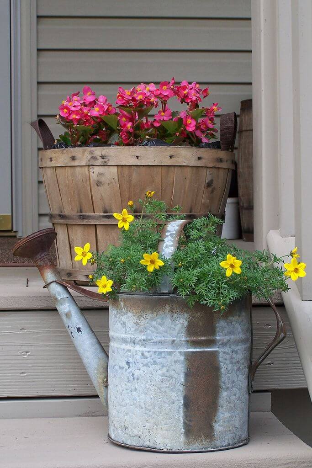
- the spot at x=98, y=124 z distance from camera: 1.49 m
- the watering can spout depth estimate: 1.29 m
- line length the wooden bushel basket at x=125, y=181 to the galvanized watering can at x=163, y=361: 0.37 m
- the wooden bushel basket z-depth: 1.42 m
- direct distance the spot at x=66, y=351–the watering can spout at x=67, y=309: 0.11 m
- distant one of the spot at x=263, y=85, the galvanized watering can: the spot at x=263, y=85
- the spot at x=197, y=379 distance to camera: 1.18 m
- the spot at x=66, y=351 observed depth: 1.37 m
